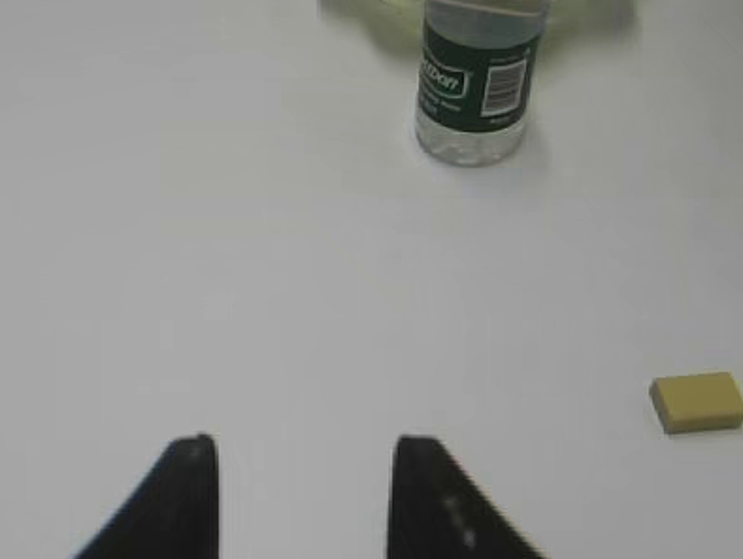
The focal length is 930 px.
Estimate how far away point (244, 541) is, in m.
0.362
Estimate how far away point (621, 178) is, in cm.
48.5
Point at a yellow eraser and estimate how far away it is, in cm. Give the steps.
Pixel: (702, 401)
Opposite edges: (656, 406), (742, 398)
Size in pixels = √((742 - 656)² + (406 - 398)²) = 86 px
True size ≈ 3.4 cm
Depth = focal length × true size / size in pixels = 930 × 3.4 / 86 = 36.8 cm
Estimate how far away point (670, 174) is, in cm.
48.6
